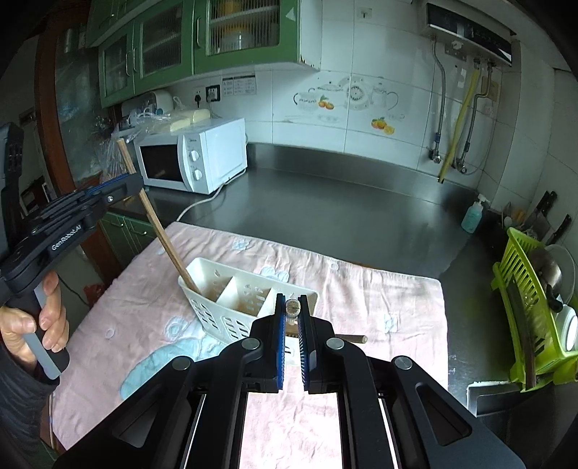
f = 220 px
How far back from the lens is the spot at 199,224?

25.7 inches.

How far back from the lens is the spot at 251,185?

34.0 inches.

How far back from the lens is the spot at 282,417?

10.4 inches.

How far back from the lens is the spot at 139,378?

11.1 inches.

